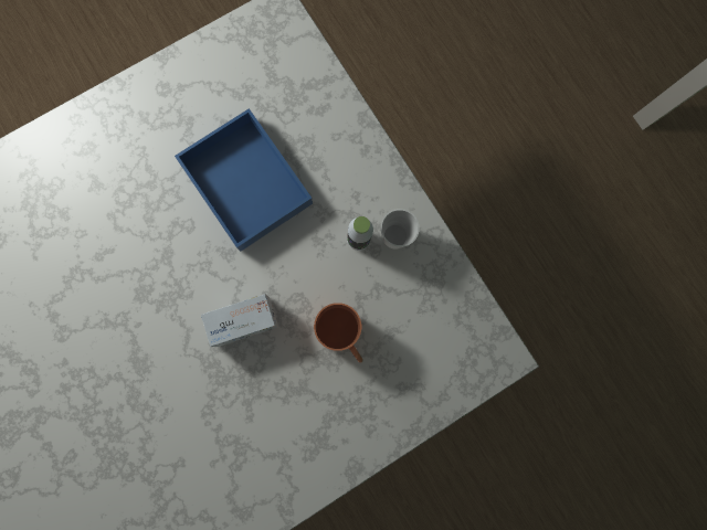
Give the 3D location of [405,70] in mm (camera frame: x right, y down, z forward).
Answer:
(200, -742, 2206)

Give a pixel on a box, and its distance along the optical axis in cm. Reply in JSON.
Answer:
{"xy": [239, 320], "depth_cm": 109.0}

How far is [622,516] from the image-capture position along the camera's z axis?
2.002 m

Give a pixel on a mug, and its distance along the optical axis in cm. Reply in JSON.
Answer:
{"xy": [338, 328], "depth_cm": 116.4}

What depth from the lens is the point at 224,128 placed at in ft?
3.851

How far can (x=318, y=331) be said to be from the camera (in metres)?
1.162

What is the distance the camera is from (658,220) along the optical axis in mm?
2153

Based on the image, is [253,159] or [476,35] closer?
[253,159]

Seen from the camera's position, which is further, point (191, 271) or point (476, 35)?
point (476, 35)

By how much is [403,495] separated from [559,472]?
54.9 cm

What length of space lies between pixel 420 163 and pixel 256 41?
1.022 metres

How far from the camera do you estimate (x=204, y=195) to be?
114.8 cm

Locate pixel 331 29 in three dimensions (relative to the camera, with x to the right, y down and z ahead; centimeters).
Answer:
(-8.2, -90.3, 222.0)

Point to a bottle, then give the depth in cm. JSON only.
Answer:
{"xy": [359, 233], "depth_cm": 105.9}

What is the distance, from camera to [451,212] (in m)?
2.134

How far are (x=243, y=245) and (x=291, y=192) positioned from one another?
0.492ft

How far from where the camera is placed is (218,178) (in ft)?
3.938

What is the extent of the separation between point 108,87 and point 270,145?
37.1 cm

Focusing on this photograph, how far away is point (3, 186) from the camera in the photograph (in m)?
1.188

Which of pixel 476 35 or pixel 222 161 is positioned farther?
pixel 476 35

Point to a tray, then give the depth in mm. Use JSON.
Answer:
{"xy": [244, 179], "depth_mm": 1201}
